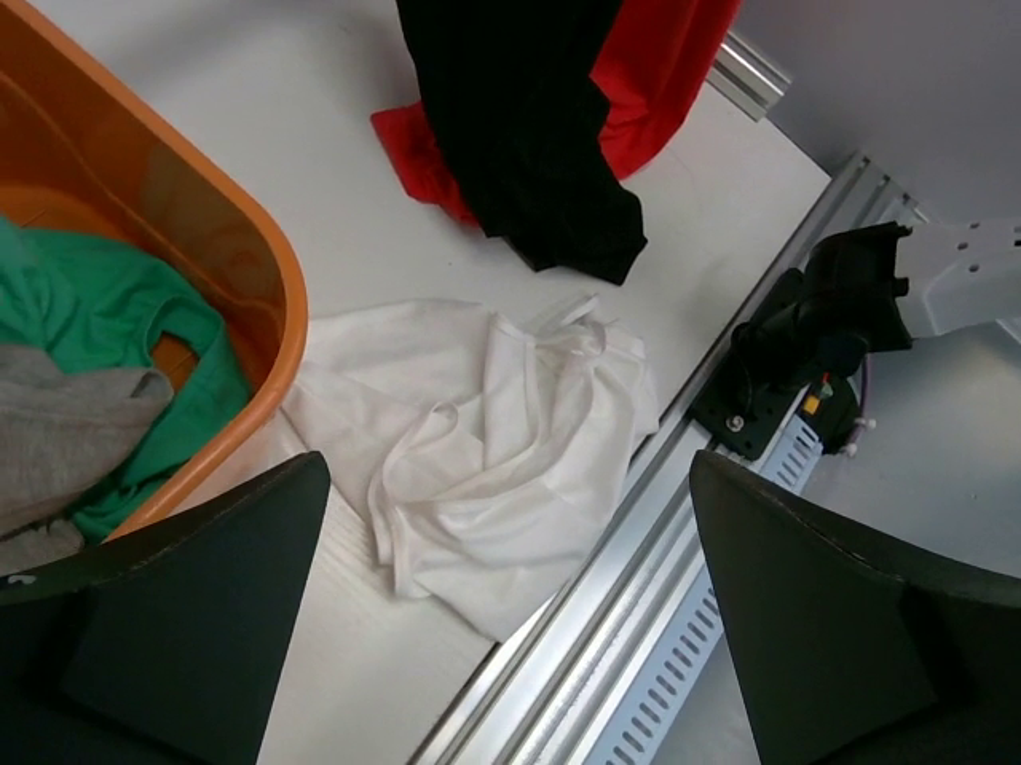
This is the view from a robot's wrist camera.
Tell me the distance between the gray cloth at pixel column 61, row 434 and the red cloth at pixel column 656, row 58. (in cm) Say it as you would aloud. Fifty-two centimetres
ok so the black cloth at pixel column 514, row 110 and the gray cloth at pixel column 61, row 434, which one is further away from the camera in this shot The black cloth
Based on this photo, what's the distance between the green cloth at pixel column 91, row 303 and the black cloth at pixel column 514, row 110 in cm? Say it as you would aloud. Twenty-nine centimetres
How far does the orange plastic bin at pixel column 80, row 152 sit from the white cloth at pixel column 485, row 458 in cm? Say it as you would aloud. Twenty-nine centimetres
